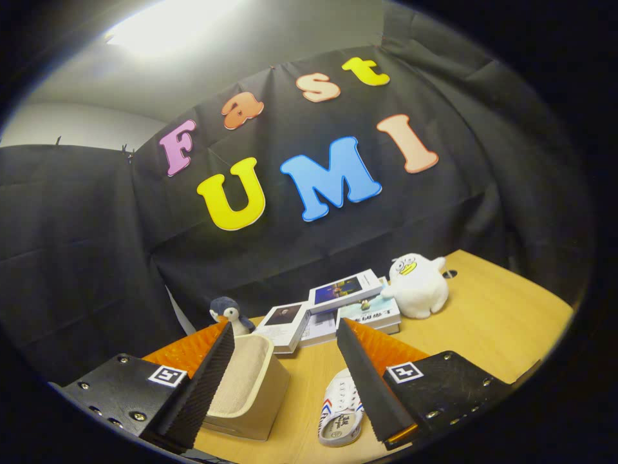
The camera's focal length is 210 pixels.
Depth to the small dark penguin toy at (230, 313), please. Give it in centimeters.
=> 60.8 centimeters
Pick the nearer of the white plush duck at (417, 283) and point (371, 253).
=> the white plush duck at (417, 283)
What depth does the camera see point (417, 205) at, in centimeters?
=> 82.1 centimeters
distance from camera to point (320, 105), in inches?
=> 32.8 inches
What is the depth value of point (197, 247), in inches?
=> 39.2 inches
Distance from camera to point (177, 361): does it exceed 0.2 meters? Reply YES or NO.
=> NO
